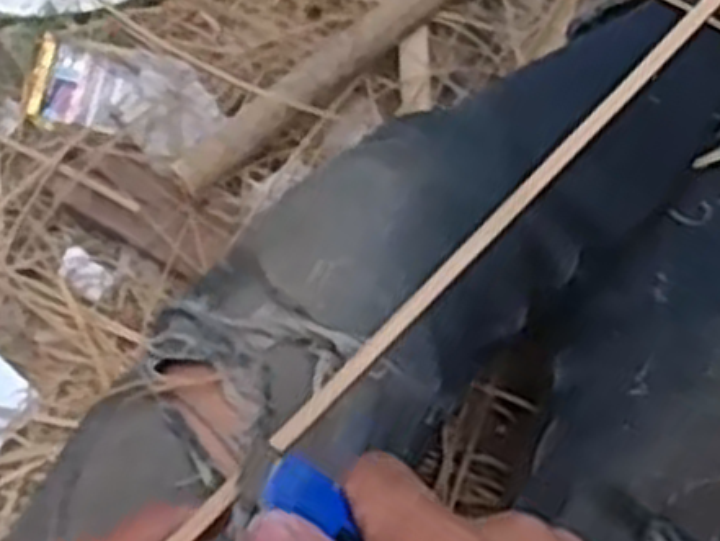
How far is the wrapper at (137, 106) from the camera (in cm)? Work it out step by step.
Endpoints: (36, 60), (225, 121)
True size ≈ 15.0 cm
Size in pixels = √((225 - 36)² + (121 - 60)²) = 199 px
Focal length ≈ 1240 px
Depth = focal length × true size / size in pixels = 1240 × 15.0 / 199 = 93.5 cm
